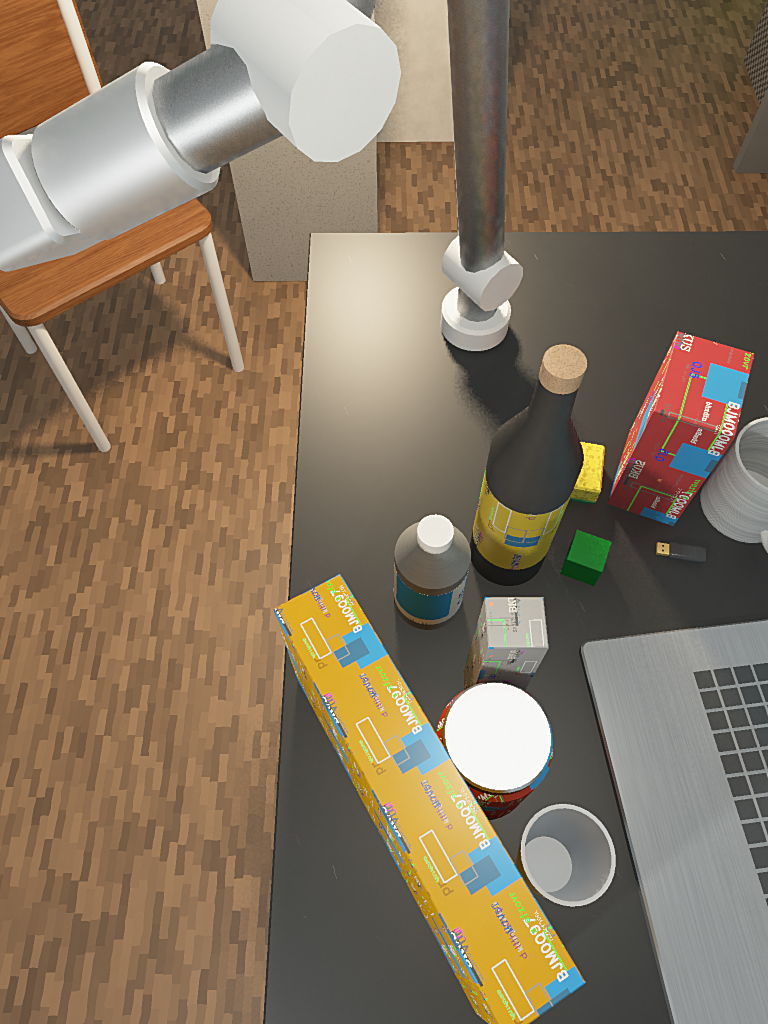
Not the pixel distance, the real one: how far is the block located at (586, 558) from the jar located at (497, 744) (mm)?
Around 245 millimetres.

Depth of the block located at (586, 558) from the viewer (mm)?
Looks like 760 millimetres.

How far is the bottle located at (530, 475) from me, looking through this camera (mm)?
Somewhere near 613 millimetres.

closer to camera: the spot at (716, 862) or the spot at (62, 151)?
The spot at (62, 151) is nearer the lens.

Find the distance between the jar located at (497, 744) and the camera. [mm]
About 583 millimetres from the camera.

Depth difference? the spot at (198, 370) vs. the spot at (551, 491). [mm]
Depth difference is 1352 millimetres.

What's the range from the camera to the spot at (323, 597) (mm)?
I'd say 583 millimetres.

